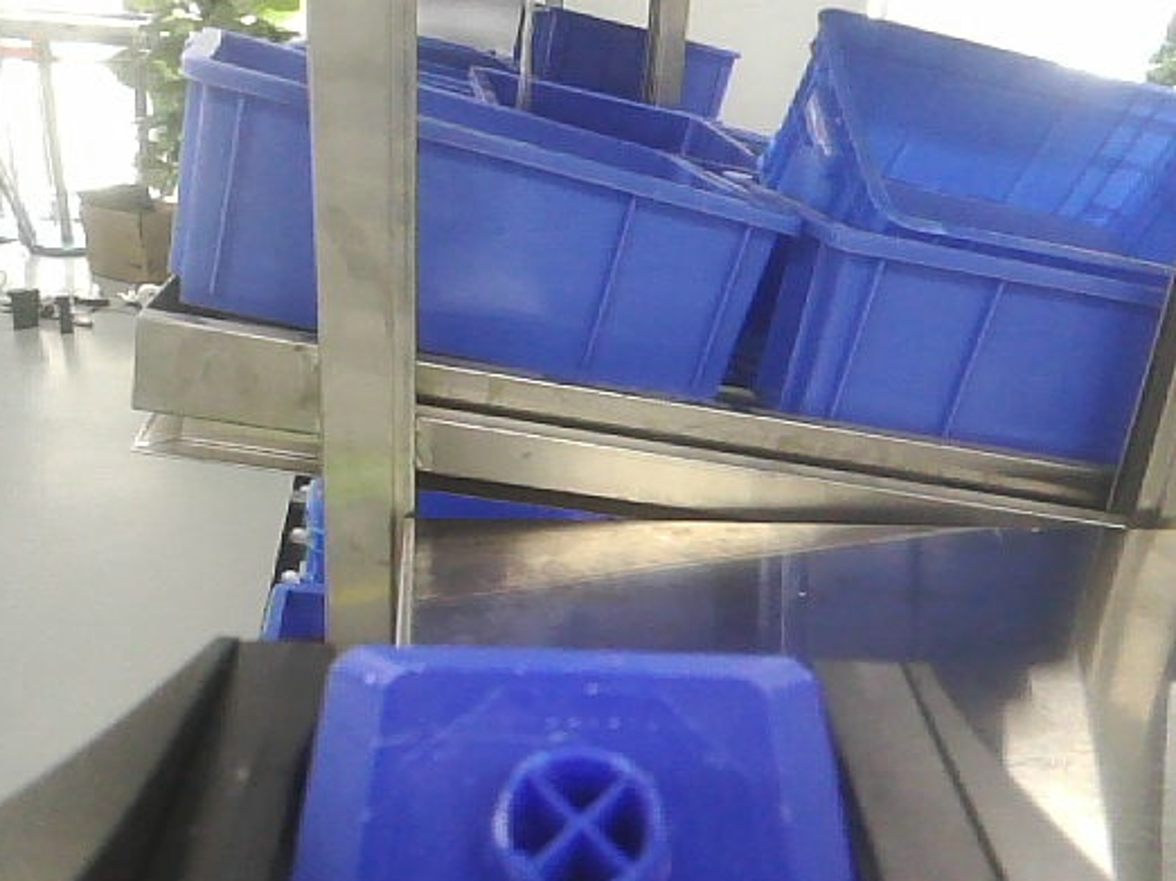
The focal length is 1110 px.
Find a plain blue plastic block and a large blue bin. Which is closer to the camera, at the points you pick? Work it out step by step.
Plain blue plastic block: at (575, 846), depth ≈ 7.9 cm
Large blue bin: at (580, 255), depth ≈ 85.2 cm
Depths: 7.9 < 85.2
Answer: plain blue plastic block
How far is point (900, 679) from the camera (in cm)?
10.4
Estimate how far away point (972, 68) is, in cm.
109.7
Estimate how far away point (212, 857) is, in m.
0.084
